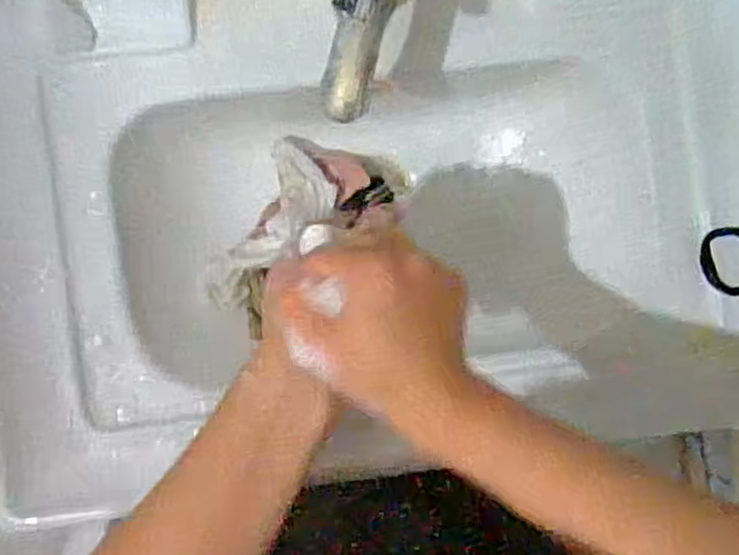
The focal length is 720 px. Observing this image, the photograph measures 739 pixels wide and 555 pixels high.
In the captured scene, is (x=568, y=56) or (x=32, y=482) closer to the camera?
(x=32, y=482)

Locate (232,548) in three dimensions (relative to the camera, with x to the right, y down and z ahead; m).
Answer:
(-0.063, 0.124, 0.337)

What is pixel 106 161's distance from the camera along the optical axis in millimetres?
516

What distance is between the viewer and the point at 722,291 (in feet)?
1.786

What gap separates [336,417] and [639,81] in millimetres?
354

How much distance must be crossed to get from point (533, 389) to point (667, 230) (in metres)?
0.159

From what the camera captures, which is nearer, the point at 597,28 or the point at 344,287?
the point at 344,287

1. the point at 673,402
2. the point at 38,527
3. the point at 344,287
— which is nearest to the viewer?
the point at 344,287

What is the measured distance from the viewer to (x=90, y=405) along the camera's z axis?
0.518 metres

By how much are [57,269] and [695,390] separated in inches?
18.69

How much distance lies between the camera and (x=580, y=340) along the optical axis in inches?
23.18

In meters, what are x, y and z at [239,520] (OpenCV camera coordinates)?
(-0.061, 0.114, 0.342)

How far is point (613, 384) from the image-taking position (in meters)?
0.565

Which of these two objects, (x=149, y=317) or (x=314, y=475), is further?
(x=149, y=317)

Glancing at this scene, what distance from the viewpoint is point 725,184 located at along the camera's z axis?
537mm

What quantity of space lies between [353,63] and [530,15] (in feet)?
0.660

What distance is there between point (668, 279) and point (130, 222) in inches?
15.99

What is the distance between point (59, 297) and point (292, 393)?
23.5 centimetres

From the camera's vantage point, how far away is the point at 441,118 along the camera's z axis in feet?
2.021

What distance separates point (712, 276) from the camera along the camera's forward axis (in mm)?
547

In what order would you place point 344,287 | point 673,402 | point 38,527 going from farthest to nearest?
point 673,402 > point 38,527 > point 344,287

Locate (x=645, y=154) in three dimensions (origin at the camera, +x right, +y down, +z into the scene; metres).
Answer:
(0.209, -0.094, 0.552)

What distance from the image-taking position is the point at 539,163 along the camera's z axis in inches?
23.59
